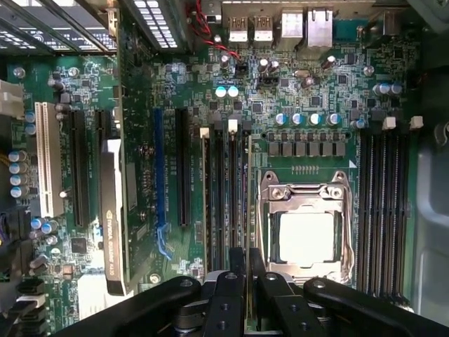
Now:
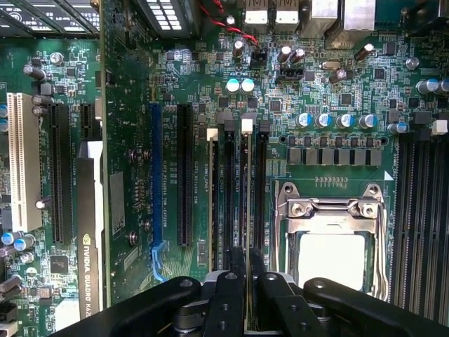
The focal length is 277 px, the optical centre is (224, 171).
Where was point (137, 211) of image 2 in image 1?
[145, 195]
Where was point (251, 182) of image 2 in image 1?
[238, 172]
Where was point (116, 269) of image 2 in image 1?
[132, 237]
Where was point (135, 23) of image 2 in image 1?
[140, 46]
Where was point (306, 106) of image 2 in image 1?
[283, 107]
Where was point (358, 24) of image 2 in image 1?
[319, 42]
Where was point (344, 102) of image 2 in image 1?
[313, 103]
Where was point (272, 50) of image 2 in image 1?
[253, 61]
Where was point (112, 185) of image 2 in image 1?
[128, 173]
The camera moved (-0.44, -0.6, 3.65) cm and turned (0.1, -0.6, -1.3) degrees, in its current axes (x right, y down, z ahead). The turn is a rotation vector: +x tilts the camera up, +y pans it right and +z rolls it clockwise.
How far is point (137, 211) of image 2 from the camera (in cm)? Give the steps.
Same point in image 1: (145, 195)
Lens distortion: small
Corrected for the turn = (145, 195) rotated by (-0.1, 0.6, 1.3) degrees = (148, 194)
Disparity in y = 194 - 211 = -17 px
Pixels from centre = 194 - 171 = 23 px
Depth = (focal length * move down - pixels from centre * move ahead) / disparity = (277 * (-0.6) - 23 * 3.65) / (-17) = (-166.2 - 83.95) / (-17) = -250.15 / (-17) = 14.7 cm
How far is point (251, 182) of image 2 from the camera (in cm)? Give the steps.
Same point in image 1: (238, 172)
Lens distortion: small
Corrected for the turn = (238, 172) rotated by (-0.1, 0.6, 1.3) degrees = (241, 173)
Disparity in x = 241 - 251 = -10 px
Pixels from centre = 241 - 224 = 17 px
Depth = (focal length * move right - pixels from centre * move ahead) / disparity = (277 * (-0.44) - 17 * 3.65) / (-10) = (-121.88 - 62.05) / (-10) = -183.93 / (-10) = 18.4 cm
